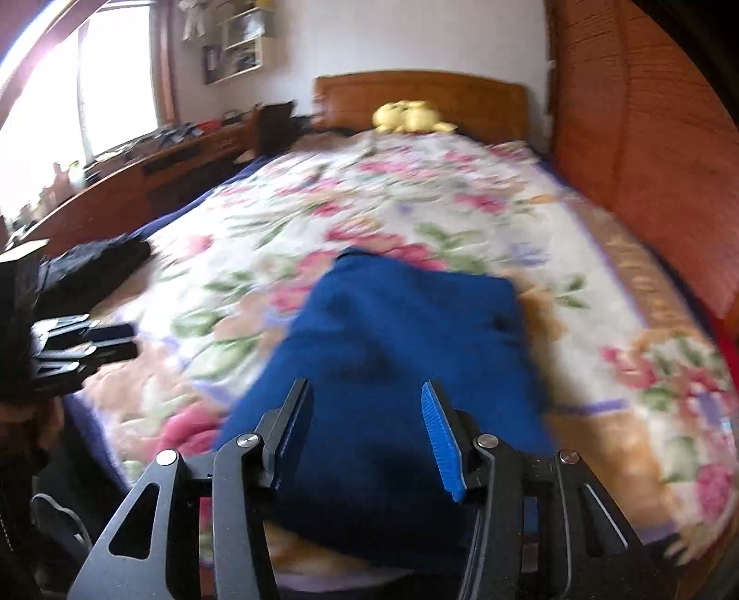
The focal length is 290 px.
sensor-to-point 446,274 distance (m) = 0.35
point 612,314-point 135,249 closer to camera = point 612,314
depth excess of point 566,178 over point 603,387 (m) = 0.78
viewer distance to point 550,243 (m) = 0.49
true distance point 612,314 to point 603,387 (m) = 0.15
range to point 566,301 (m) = 0.36
